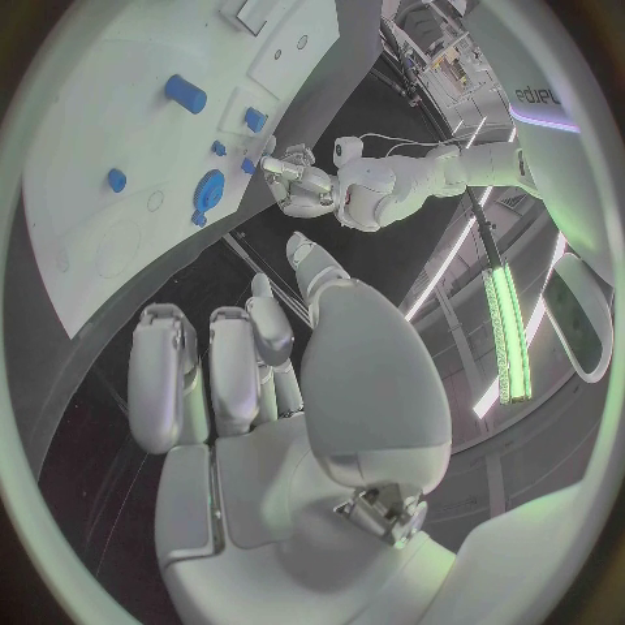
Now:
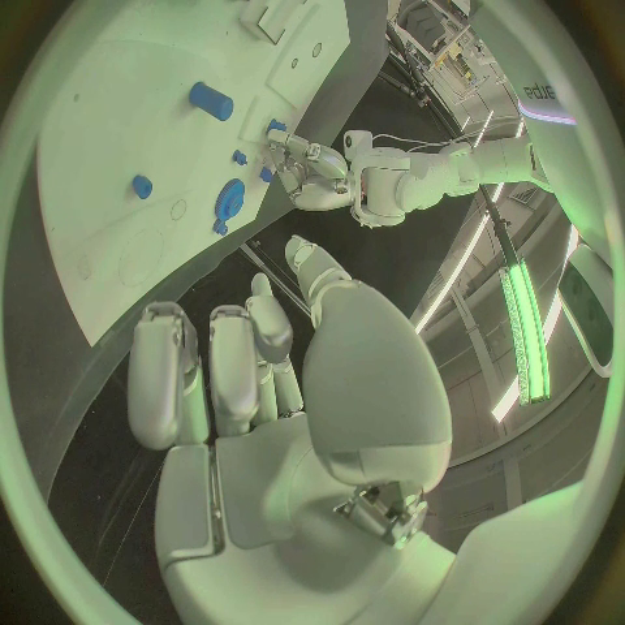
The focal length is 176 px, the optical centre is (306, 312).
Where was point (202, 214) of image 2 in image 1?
[180, 205]
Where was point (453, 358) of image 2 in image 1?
[436, 355]
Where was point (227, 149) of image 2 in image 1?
[205, 139]
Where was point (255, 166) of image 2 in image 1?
[236, 157]
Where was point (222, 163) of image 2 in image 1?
[200, 154]
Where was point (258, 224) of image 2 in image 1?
[240, 216]
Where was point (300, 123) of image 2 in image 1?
[283, 116]
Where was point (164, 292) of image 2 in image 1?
[143, 283]
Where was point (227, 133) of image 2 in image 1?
[205, 124]
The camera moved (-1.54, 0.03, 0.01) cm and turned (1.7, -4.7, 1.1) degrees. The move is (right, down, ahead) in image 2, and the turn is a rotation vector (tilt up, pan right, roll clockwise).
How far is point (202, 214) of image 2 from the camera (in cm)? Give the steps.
Same point in image 1: (180, 205)
Lens distortion: too large to triangulate
Estimated depth ~ 21.5 cm
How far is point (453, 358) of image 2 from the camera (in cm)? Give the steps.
Same point in image 1: (436, 355)
Lens distortion: too large to triangulate
Estimated depth ~ 203.1 cm
